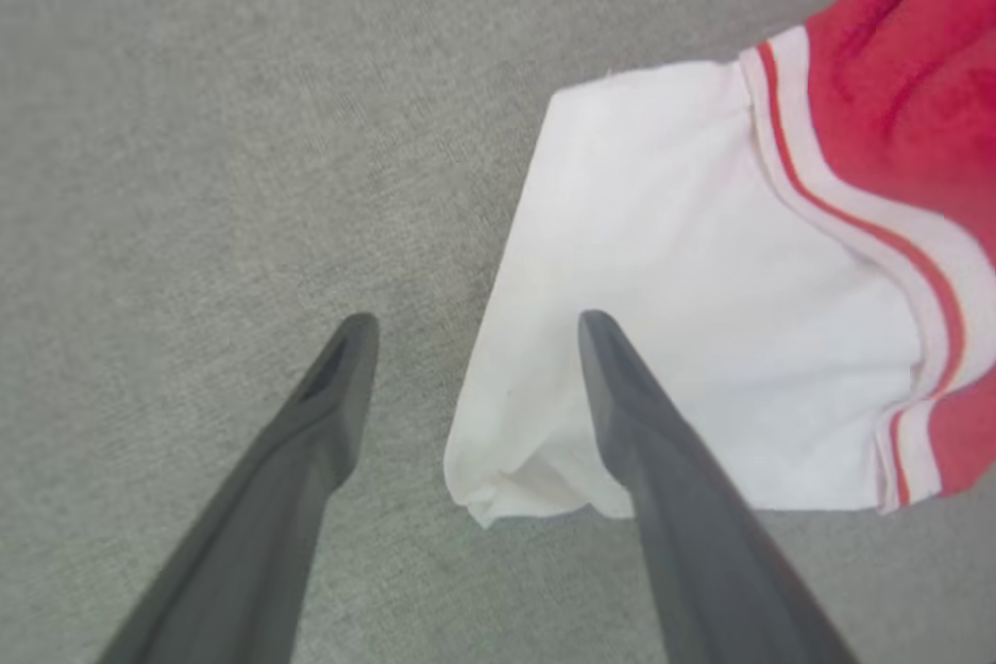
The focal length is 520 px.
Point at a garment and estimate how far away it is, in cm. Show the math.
Pixel: (924, 151)
Edges: (807, 21), (823, 508)
Size in pixels = √((823 - 807)² + (508 - 21)²) = 487 px
True size ≈ 13.5 cm
Distance from the camera = focal length · true size / size in pixels = 520 · 13.5 / 487 = 14.4 cm
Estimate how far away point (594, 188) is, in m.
0.144
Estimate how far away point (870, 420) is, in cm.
13.5
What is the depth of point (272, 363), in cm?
15.2
